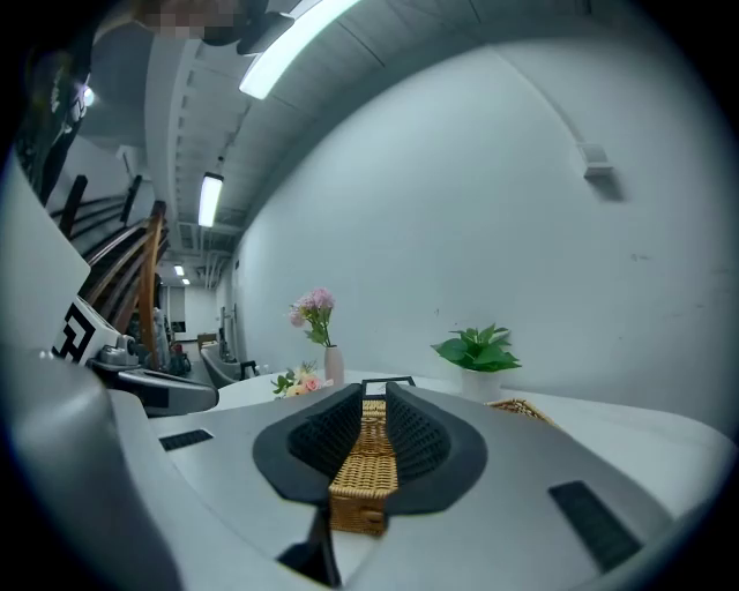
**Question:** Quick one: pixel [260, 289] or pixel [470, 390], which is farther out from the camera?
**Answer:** pixel [260, 289]

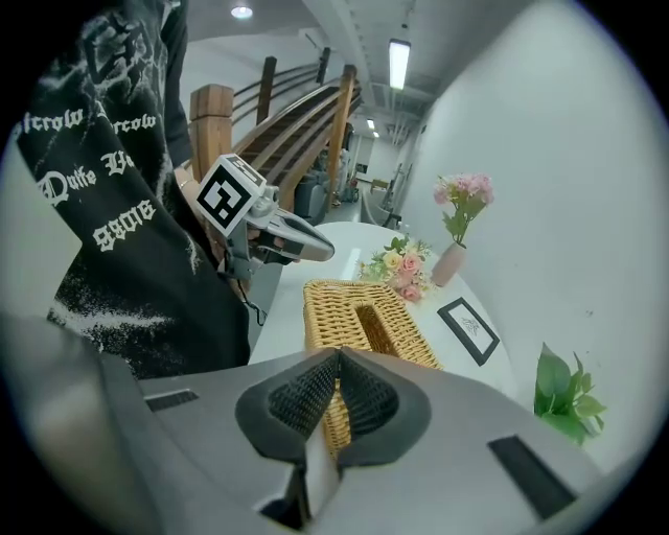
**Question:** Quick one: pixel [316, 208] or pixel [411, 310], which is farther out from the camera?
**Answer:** pixel [316, 208]

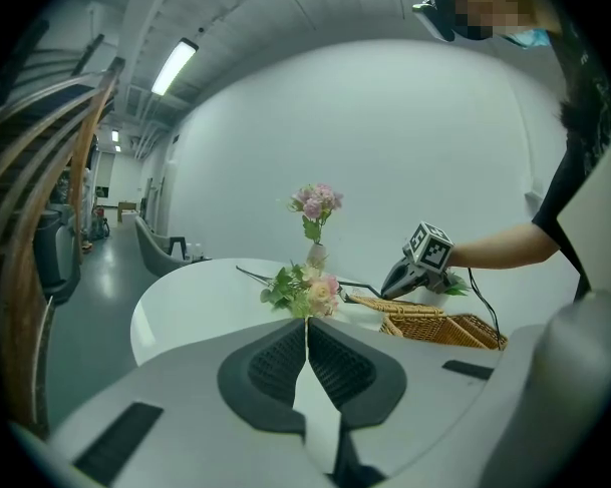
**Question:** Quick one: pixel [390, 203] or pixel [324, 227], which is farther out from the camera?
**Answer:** pixel [324, 227]

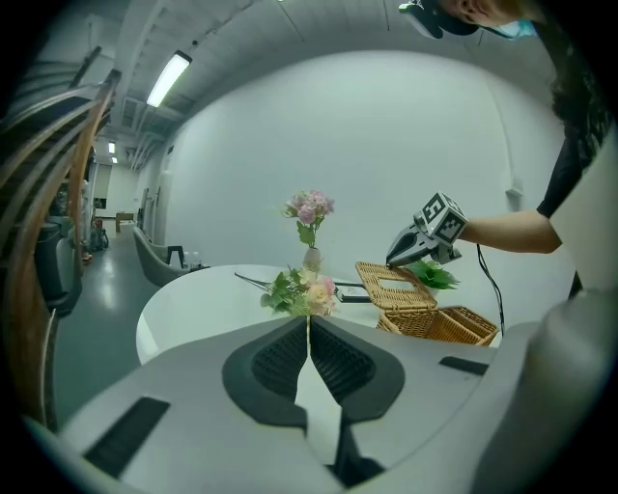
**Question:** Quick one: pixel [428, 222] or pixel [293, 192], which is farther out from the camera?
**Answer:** pixel [293, 192]

